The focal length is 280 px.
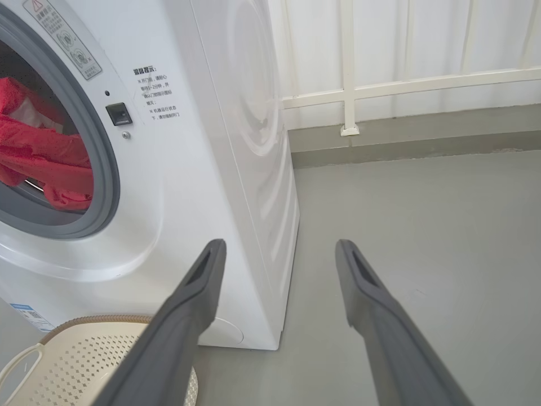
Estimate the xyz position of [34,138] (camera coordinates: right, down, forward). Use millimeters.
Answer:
(-291, -80, 339)

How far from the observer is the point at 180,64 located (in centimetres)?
24.4

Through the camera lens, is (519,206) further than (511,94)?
No

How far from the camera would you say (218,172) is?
0.30m

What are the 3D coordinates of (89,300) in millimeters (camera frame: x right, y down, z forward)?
(-339, 181, 496)

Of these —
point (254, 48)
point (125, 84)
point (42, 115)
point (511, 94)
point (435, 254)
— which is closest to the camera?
point (125, 84)

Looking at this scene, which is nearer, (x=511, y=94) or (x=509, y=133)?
(x=509, y=133)

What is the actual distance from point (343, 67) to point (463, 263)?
82.1 cm

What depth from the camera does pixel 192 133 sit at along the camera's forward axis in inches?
10.82

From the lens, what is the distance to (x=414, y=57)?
3.477ft

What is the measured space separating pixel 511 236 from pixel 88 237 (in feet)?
2.96

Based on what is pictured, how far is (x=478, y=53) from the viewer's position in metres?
1.00

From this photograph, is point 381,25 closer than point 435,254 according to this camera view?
No

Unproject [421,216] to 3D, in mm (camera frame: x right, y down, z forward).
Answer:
(428, 39, 781)

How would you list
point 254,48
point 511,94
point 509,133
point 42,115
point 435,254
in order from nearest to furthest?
point 42,115 < point 254,48 < point 435,254 < point 509,133 < point 511,94

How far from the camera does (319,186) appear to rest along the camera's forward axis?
1.03 metres

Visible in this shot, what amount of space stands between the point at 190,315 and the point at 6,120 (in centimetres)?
39.4

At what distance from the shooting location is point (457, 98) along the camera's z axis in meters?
1.17

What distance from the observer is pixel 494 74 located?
997 millimetres

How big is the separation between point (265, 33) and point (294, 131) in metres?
0.79

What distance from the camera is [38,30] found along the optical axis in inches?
10.37

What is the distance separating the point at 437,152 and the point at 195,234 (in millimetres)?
1008

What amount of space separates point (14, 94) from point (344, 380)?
63.9cm
